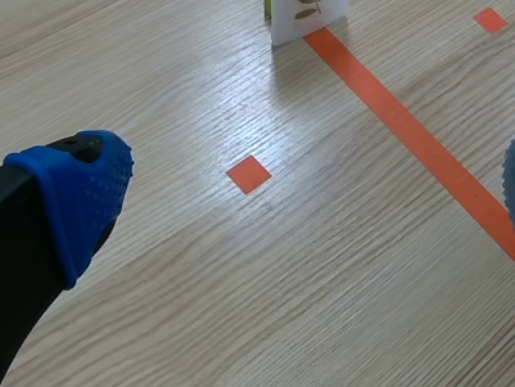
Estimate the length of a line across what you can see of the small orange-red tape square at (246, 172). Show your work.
Actual span ≈ 1.9 cm
Edges: (238, 163), (259, 186)
Span in the image = √((259 - 238)² + (186 - 163)²) = 31 px
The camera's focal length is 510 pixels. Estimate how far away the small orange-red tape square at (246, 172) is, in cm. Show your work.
Depth = focal length · actual span / span in the image = 510 · 1.9 / 31 = 31.3 cm
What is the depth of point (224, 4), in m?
0.37
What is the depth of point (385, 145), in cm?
32.1
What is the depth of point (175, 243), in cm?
29.2
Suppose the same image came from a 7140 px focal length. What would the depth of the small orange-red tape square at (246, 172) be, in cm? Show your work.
Depth = focal length · actual span / span in the image = 7140 · 1.9 / 31 = 437.6 cm
